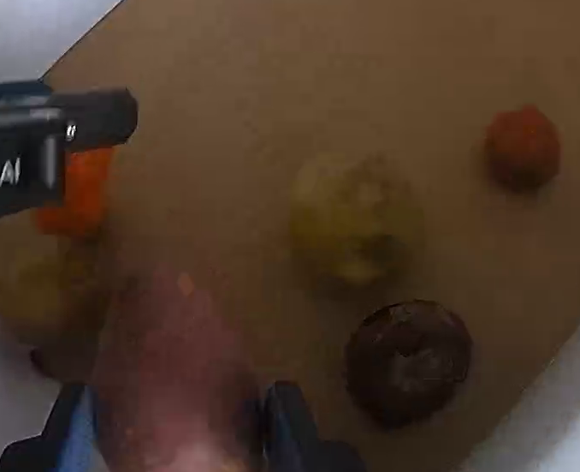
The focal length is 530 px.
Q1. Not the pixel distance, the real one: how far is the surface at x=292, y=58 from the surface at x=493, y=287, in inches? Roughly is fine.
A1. Approximately 6 in.

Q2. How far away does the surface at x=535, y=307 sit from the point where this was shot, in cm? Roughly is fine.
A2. Looks like 19 cm.

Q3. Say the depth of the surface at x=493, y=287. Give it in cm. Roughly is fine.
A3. I'd say 20 cm.

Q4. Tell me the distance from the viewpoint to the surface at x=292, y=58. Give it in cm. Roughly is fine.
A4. That's 25 cm.

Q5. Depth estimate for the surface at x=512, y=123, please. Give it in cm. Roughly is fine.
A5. Roughly 19 cm.

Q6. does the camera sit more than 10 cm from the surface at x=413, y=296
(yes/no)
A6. yes

